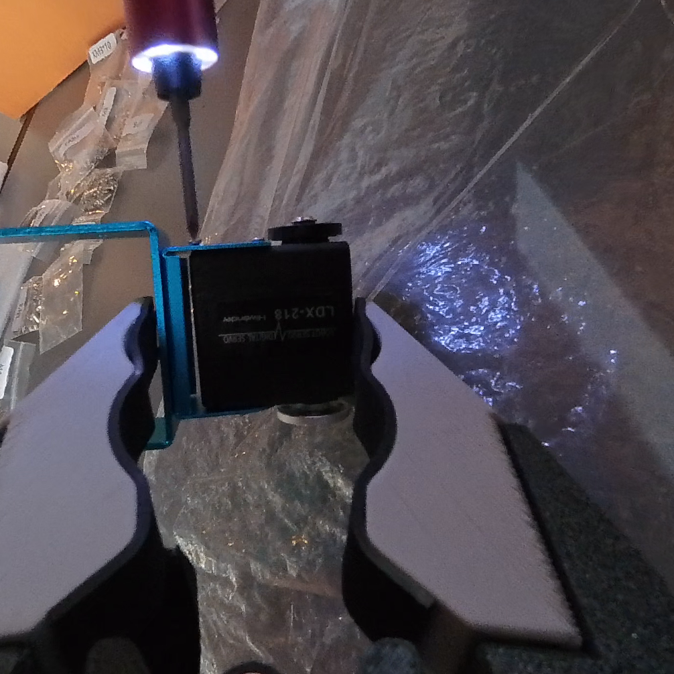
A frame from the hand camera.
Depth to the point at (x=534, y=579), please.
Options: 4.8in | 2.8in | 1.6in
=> 2.8in
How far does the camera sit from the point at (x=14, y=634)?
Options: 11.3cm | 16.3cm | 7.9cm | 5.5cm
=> 5.5cm
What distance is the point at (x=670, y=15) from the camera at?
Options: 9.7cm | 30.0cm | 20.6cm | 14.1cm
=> 14.1cm
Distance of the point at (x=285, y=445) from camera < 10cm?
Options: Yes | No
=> No
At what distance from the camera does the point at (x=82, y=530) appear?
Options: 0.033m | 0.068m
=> 0.068m
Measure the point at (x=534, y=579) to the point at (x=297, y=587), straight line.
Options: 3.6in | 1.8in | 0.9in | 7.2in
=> 3.6in
